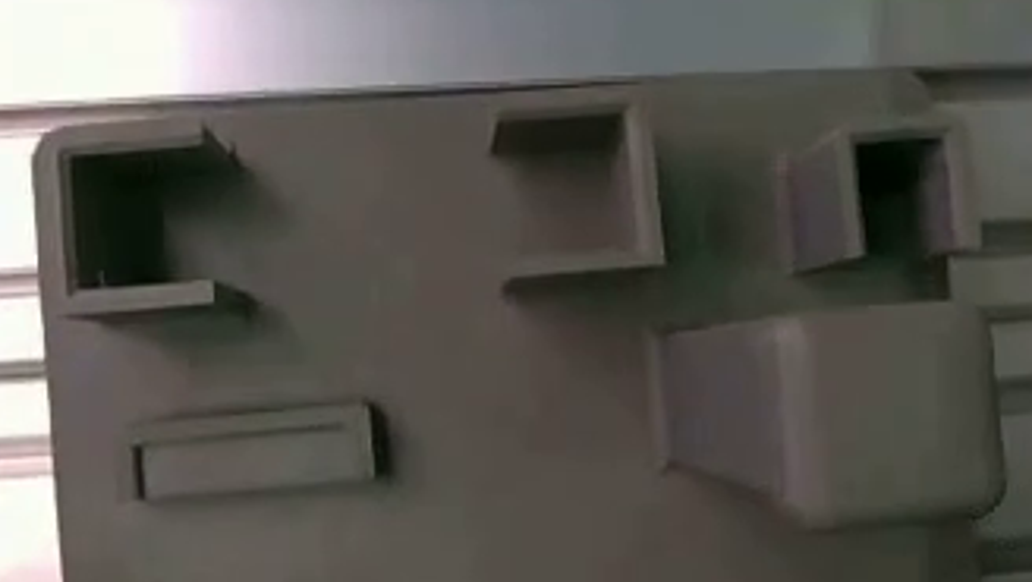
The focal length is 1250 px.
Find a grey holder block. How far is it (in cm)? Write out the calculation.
Pixel: (854, 416)
Edges: (821, 313), (836, 526)
Size in pixels = √((836 − 821)² + (526 − 313)²) = 214 px
True size ≈ 2.8 cm
Distance from the camera = focal length × true size ÷ size in pixels = 1250 × 2.8 ÷ 214 = 16.4 cm
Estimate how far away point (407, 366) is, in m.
0.29
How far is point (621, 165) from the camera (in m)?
0.27
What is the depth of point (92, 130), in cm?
25.5
